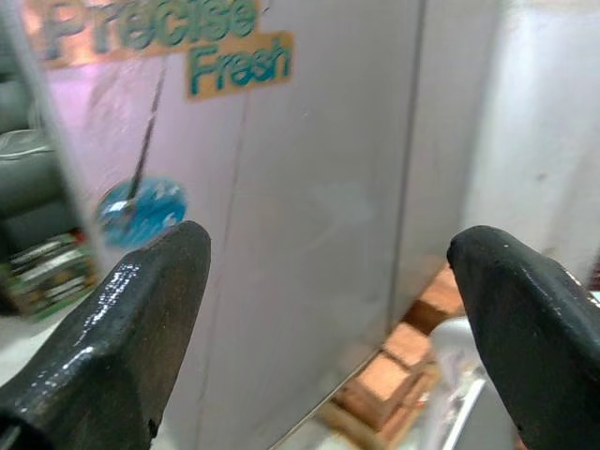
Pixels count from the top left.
What is the distance between the sticker at (187, 47) and the spot at (366, 413), measured point to point? Answer in cm. roughly 79.1 centimeters
How far off is the sticker at (187, 47) from whoever took this picture? Answer in cm. roughly 31.2 centimeters
Which one is more distant from the lens: the spot at (125, 176) or the spot at (398, 398)? the spot at (398, 398)
What depth would a depth sensor at the camera report for the spot at (276, 95)? Answer in cm. roughly 39.5 centimeters
What distance separates the spot at (366, 413) from the camera? Answer in cm. roughly 81.1 centimeters
depth of the spot at (413, 315)
Answer in cm. roughly 96.5 centimeters
